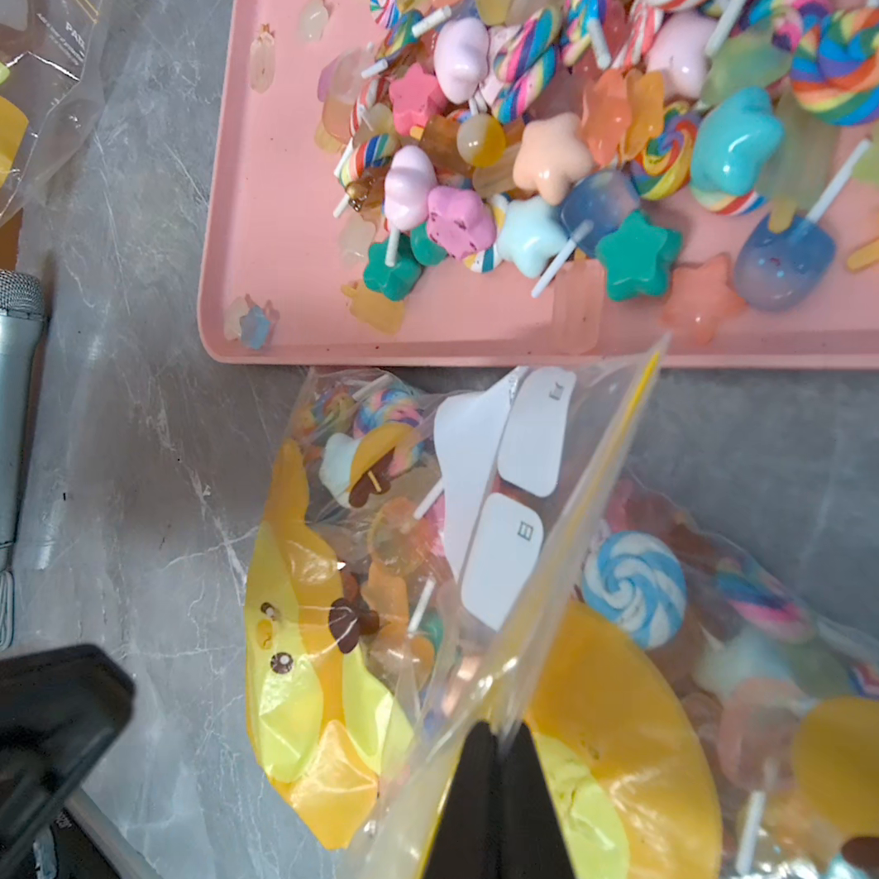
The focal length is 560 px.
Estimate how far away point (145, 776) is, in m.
0.320
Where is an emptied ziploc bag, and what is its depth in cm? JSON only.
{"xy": [6, 107], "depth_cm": 40.5}
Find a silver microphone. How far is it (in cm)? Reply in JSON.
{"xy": [6, 300], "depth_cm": 44.1}
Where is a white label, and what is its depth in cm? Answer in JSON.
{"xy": [535, 428], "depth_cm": 14.3}
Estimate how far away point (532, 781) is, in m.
0.078
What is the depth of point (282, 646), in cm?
19.4
